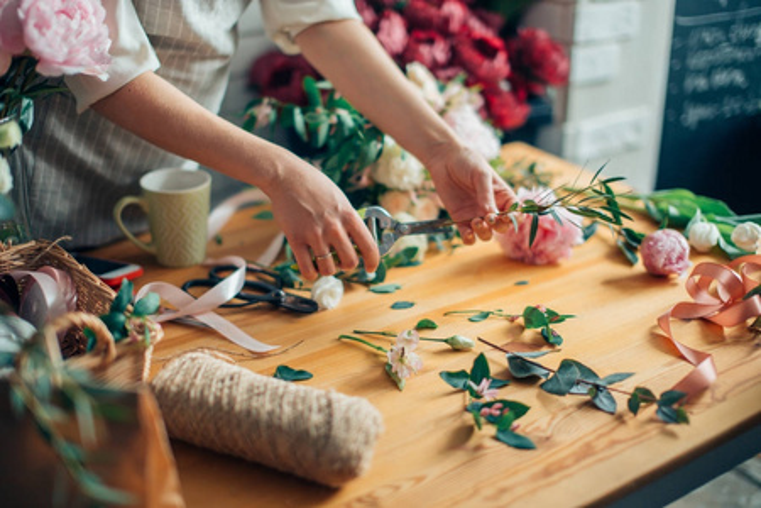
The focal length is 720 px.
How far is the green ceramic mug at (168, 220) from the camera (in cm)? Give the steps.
Edges: (170, 167), (170, 267)
True span ≈ 16.1 cm
Span in the image = 267 − 167 = 100 px
Depth = focal length × true span ÷ span in the image = 720 × 16.1 ÷ 100 = 115.9 cm
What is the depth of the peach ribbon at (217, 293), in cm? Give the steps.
Edges: (249, 189), (250, 352)
True span ≈ 23.0 cm
Span in the image = √((250 − 249)² + (352 − 189)²) = 163 px
Depth = focal length × true span ÷ span in the image = 720 × 23.0 ÷ 163 = 101.6 cm
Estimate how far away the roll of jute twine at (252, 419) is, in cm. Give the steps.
Edges: (150, 382), (374, 451)
True span ≈ 23.0 cm
Span in the image = √((374 − 150)² + (451 − 382)²) = 234 px
Depth = focal length × true span ÷ span in the image = 720 × 23.0 ÷ 234 = 70.8 cm
